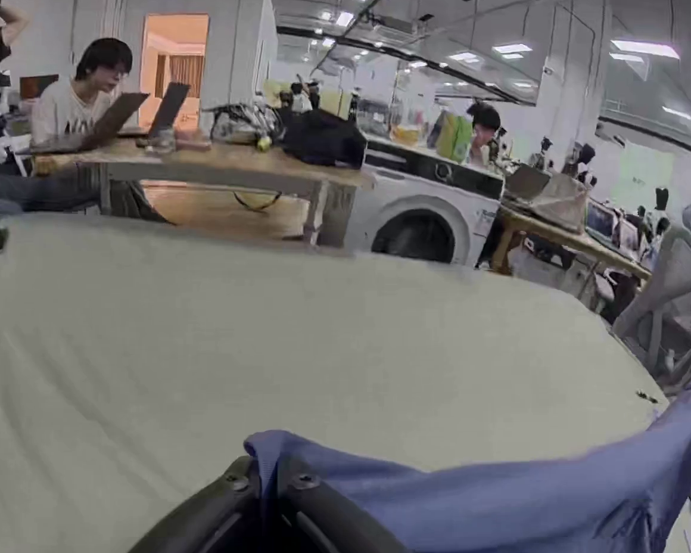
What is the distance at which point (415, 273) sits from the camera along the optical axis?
0.904 metres

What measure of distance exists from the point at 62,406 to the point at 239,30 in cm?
607.7

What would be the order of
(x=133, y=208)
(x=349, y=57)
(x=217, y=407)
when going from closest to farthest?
(x=217, y=407), (x=133, y=208), (x=349, y=57)

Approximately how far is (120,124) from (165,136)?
16.0cm

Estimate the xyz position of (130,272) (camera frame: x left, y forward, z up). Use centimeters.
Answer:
(40.0, 54.7, 1.4)

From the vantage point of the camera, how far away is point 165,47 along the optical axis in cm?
440.8

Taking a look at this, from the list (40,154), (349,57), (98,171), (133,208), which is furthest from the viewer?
(349,57)

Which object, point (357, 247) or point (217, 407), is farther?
point (357, 247)

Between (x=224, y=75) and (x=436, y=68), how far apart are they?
486.8cm

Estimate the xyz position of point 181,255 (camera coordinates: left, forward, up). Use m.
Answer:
(0.343, 0.660, 0.049)

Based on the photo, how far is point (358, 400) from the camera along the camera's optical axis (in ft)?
1.435

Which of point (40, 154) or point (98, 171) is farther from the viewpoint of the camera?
point (98, 171)

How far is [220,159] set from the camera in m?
0.846

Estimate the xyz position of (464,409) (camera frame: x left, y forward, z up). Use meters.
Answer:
(-0.189, 0.475, -0.193)

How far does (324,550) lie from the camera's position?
0.060 meters

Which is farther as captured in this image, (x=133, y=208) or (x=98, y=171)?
(x=133, y=208)

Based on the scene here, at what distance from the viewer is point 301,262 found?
30.70 inches

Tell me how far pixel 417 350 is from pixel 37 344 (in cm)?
60.3

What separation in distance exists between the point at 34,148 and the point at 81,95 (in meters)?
0.494

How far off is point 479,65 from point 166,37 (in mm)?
6706

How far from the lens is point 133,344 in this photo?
394 mm

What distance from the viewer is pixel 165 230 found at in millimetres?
758

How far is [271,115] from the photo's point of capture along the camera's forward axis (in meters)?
1.197
